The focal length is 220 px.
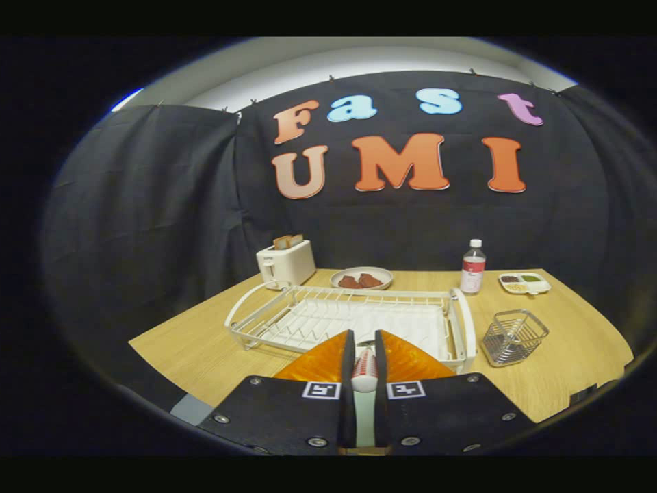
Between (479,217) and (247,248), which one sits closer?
(479,217)

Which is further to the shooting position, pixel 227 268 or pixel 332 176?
pixel 227 268

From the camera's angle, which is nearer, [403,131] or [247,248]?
[403,131]

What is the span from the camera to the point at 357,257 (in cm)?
88.7

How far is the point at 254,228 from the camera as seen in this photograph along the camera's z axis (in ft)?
3.475

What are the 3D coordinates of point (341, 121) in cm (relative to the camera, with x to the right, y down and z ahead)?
(3.5, -57.2, 76.5)

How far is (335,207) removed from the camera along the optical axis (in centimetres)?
87.3

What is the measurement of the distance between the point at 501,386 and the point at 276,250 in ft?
2.280

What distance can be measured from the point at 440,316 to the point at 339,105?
0.932 meters

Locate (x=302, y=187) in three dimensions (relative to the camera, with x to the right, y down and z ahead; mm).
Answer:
(-116, -285, 914)

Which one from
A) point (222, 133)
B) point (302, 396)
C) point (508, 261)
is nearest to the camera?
point (302, 396)

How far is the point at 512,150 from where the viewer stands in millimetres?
516

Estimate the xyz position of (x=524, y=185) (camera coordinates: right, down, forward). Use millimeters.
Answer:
(673, -261, 534)

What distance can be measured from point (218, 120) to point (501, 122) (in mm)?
1267

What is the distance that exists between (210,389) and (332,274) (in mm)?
624

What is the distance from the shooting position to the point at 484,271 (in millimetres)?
664

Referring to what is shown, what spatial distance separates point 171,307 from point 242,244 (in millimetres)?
523

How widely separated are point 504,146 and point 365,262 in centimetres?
75.2

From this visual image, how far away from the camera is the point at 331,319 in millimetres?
492

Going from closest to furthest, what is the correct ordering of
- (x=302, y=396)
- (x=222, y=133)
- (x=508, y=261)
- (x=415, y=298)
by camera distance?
1. (x=302, y=396)
2. (x=415, y=298)
3. (x=508, y=261)
4. (x=222, y=133)

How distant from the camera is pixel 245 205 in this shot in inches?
41.23

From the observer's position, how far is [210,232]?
3.292 ft

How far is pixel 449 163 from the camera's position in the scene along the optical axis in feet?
2.105
